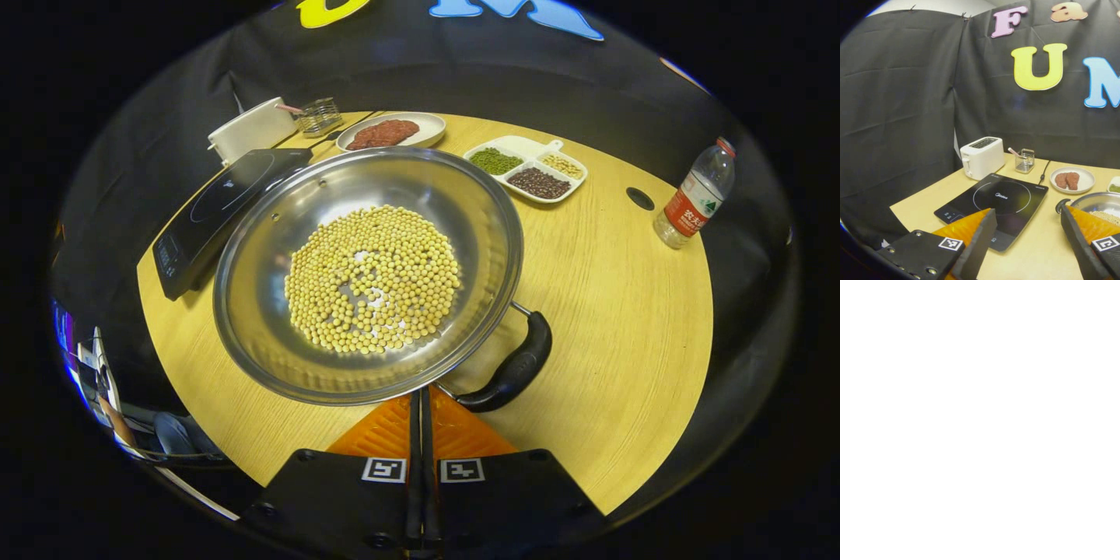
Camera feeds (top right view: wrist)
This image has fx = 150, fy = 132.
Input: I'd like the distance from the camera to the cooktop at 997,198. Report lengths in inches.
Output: Its depth is about 19.8 inches.
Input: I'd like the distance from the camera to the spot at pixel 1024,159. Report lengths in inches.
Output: Its depth is about 28.0 inches.
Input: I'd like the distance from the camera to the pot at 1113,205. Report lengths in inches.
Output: Its depth is about 12.2 inches.
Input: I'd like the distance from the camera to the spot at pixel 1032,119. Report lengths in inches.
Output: Its depth is about 32.8 inches.
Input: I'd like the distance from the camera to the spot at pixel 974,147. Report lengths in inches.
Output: Its depth is about 29.1 inches.
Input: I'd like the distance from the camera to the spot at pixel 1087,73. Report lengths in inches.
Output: Its depth is about 21.1 inches.
